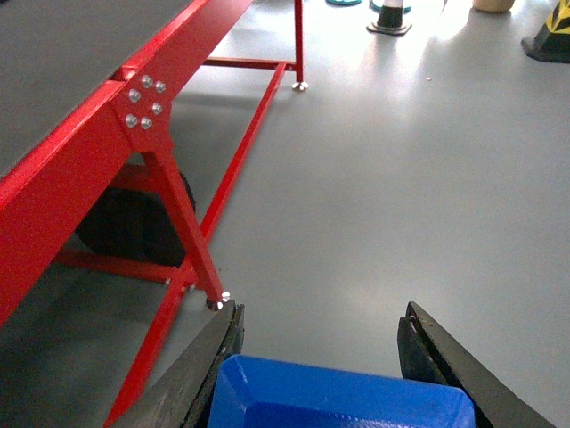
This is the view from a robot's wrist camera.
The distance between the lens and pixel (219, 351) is 3 in.
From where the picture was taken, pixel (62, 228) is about 17 in away.
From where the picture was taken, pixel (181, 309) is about 45 in away.
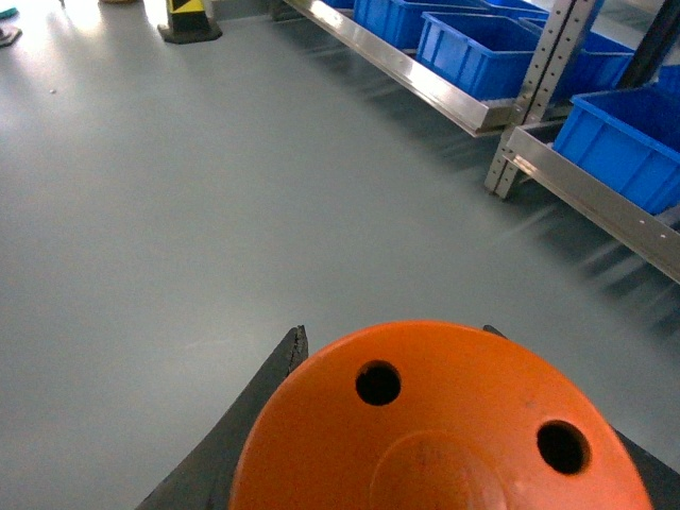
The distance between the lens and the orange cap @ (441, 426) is 3 in.
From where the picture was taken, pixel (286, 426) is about 3 in away.
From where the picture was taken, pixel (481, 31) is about 66 in away.
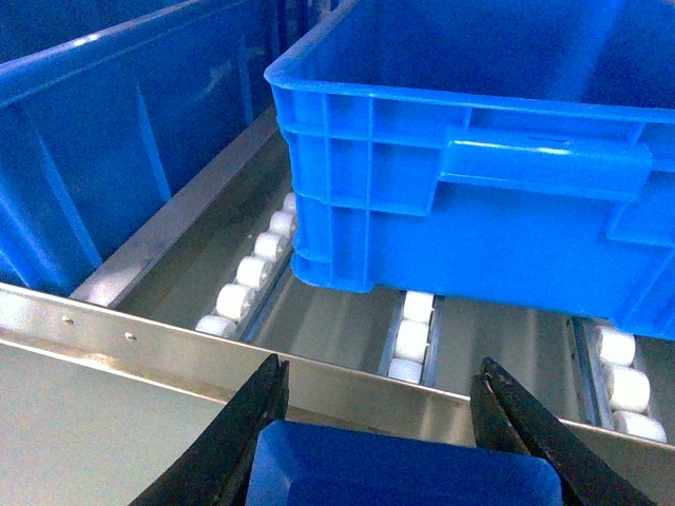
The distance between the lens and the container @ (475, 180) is 9 in.
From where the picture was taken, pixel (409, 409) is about 11 in away.
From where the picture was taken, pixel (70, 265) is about 13 in away.
